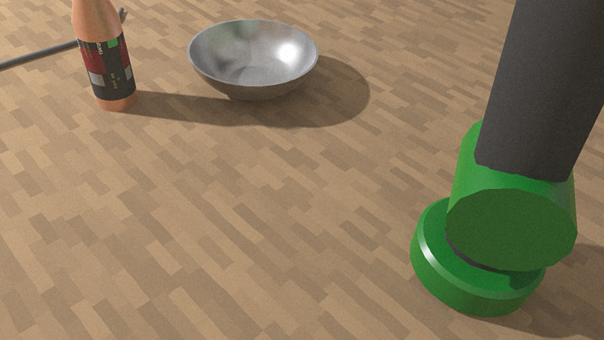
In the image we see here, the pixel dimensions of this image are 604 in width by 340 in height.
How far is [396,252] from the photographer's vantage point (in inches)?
15.30

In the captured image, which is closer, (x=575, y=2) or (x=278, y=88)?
(x=575, y=2)

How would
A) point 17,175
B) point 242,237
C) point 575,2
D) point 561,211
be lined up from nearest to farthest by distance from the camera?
point 575,2 < point 561,211 < point 242,237 < point 17,175

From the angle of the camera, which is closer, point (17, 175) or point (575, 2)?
point (575, 2)

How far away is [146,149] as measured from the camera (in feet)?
1.516

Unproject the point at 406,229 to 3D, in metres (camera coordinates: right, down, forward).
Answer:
(0.095, 0.053, 0.408)

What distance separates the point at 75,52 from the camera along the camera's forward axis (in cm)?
58.3

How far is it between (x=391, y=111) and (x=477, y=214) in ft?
0.861

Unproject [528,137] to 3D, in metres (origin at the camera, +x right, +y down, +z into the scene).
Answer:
(0.129, -0.019, 0.256)

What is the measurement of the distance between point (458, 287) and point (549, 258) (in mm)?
67

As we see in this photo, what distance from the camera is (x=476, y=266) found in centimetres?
34.0

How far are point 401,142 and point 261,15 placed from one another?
0.332 meters

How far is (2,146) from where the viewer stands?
453 millimetres

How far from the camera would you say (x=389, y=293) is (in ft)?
1.180

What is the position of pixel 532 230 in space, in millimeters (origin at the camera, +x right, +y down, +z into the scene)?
(144, 38, 282)

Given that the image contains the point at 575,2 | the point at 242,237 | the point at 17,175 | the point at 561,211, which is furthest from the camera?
the point at 17,175

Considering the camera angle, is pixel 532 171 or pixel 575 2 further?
pixel 532 171

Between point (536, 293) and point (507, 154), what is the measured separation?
6.38 inches

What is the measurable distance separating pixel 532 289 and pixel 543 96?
0.540 ft

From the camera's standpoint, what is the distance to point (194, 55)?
0.529 meters

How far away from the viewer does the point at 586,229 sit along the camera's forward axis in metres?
0.420

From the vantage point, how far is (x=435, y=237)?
1.177 feet
